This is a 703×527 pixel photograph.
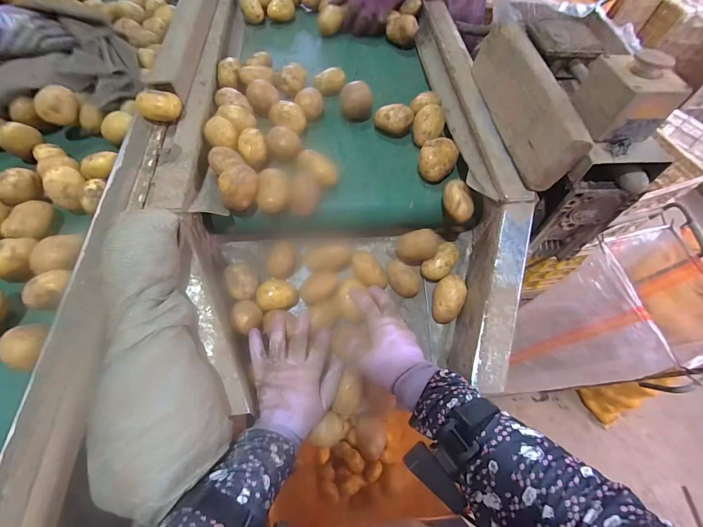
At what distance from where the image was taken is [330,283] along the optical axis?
1.558 feet

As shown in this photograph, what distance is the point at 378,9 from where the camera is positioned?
67.5 cm

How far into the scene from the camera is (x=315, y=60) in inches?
27.31

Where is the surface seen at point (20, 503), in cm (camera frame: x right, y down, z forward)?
(-24.6, 17.9, 24.5)

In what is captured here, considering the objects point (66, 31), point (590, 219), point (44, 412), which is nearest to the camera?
point (44, 412)

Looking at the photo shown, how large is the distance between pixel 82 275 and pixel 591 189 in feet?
1.997

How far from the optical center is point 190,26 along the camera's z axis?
1.726ft

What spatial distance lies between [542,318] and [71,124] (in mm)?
1079

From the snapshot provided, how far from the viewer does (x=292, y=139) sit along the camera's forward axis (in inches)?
19.05

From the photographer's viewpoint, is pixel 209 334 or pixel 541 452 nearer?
pixel 541 452

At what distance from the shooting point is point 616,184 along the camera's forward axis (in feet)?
1.367

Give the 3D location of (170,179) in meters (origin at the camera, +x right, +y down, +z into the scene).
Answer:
(-0.234, -0.109, 0.424)

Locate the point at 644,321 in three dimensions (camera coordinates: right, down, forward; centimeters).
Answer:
(59.0, 11.7, 66.3)

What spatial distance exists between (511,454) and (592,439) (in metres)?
1.225

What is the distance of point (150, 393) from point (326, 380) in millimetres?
210

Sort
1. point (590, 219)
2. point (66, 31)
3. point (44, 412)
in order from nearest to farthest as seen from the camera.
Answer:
1. point (44, 412)
2. point (590, 219)
3. point (66, 31)

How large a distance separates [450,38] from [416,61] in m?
0.072

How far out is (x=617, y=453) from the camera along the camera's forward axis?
3.787 ft

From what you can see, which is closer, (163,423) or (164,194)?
(163,423)

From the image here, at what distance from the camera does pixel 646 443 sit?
1162 mm

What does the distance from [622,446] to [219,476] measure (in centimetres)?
142.0

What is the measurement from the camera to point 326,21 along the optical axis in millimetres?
689

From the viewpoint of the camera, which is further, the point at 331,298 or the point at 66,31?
the point at 66,31
